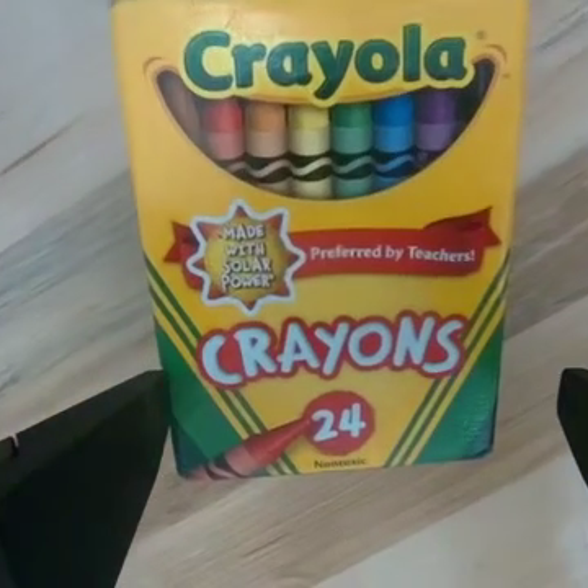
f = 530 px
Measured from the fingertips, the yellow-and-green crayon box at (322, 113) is 6 centimetres away.
